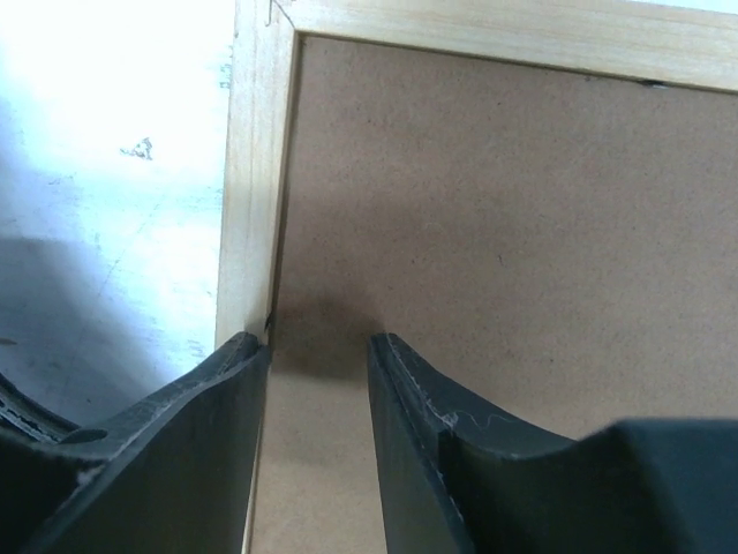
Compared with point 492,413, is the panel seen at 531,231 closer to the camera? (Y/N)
N
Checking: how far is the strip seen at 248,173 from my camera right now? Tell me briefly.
It's about 136 mm away.
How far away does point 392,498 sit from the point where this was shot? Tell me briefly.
The camera is 101 mm from point 392,498.
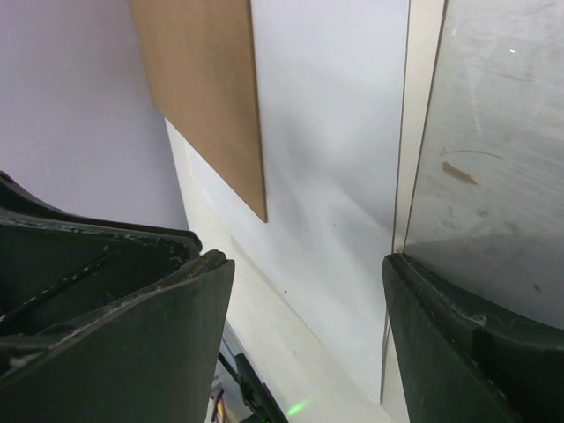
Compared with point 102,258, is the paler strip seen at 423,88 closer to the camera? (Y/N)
Y
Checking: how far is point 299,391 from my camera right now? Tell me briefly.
It's about 325 mm away.
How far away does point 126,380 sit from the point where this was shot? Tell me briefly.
The camera is 71 mm from point 126,380.
